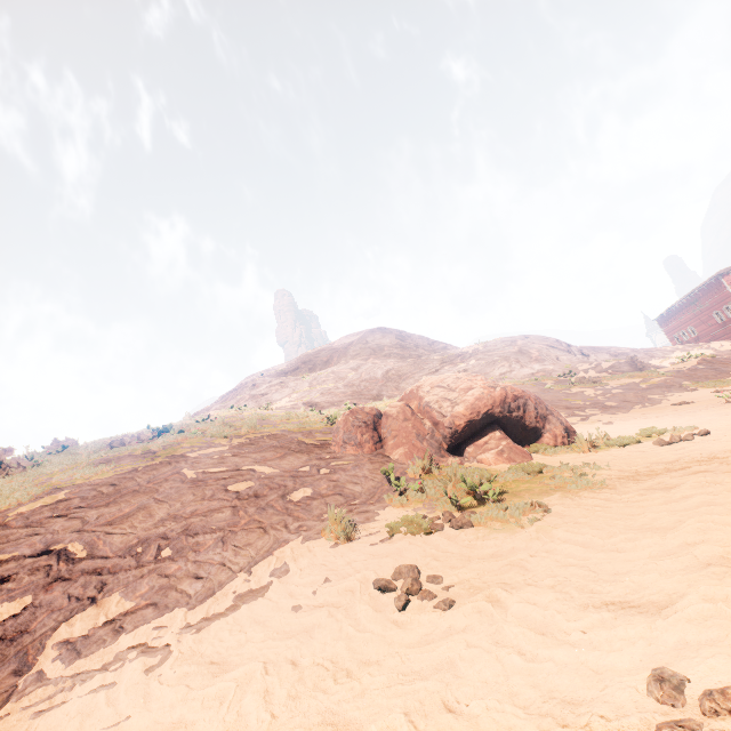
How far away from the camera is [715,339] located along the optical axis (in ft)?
168

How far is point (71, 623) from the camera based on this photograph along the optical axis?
12.8 ft

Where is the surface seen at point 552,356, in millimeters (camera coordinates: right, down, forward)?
(14083, -646, 27562)

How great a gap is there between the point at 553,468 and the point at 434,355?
33460 millimetres

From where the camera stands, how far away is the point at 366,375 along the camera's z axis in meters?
32.7

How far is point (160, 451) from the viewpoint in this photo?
349 inches

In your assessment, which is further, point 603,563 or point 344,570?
point 344,570

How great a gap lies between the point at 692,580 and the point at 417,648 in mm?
1851

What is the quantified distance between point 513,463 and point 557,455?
3.15 ft

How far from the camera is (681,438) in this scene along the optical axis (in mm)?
6676

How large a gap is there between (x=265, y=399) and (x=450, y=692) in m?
32.4

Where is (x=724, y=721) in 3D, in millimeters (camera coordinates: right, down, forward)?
(1337, 1324, 1360)

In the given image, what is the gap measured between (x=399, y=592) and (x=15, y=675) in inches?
141

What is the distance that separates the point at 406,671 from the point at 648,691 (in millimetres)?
1374

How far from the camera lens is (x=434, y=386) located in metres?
9.70

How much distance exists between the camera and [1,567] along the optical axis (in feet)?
15.4

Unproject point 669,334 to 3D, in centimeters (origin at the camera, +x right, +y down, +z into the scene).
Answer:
(4976, -513, 5975)

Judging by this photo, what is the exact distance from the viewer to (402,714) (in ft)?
6.52

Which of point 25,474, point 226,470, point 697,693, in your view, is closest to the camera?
point 697,693

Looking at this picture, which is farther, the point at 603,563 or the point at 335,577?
the point at 335,577

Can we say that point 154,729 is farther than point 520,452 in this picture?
No

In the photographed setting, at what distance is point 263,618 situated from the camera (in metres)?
3.54

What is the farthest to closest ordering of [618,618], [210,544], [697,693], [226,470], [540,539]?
[226,470], [210,544], [540,539], [618,618], [697,693]
